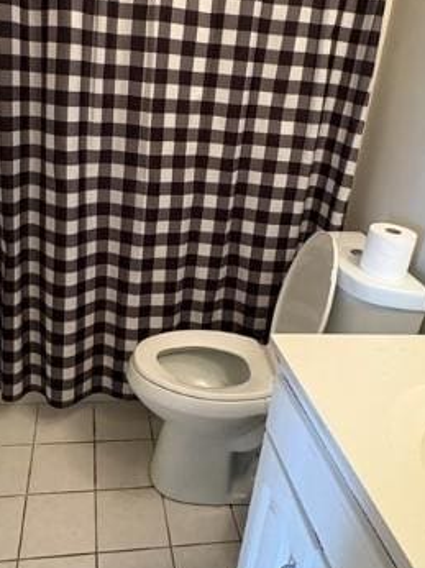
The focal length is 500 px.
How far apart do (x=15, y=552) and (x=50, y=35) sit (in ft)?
4.75

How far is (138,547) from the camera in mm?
1530

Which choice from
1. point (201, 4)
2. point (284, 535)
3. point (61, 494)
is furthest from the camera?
point (61, 494)

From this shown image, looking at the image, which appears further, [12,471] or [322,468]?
[12,471]

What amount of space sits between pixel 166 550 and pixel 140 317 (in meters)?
0.69

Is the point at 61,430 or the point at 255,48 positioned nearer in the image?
the point at 255,48

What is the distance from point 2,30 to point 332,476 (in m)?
1.33

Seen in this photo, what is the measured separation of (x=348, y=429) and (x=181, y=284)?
3.33 ft

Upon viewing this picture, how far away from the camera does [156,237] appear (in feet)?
5.36

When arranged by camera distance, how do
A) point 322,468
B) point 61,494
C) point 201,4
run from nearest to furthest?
point 322,468
point 201,4
point 61,494

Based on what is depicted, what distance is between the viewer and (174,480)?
1660 mm

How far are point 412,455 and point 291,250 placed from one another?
1059mm

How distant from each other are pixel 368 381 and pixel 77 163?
3.29 ft

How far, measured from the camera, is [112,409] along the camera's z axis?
6.58 feet

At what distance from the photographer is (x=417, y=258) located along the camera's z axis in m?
1.47

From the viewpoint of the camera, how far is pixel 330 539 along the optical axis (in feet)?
2.77

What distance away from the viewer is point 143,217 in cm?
159

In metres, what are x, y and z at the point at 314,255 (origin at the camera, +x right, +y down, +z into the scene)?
(0.30, -0.10, 1.53)

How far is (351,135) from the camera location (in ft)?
5.26

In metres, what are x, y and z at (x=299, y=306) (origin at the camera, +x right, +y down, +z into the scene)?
(0.26, 0.05, 1.57)

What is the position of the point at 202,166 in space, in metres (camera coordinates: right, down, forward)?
(-0.04, -0.39, 1.58)

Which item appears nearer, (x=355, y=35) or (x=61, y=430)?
(x=355, y=35)

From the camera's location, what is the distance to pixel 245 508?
1.72 meters
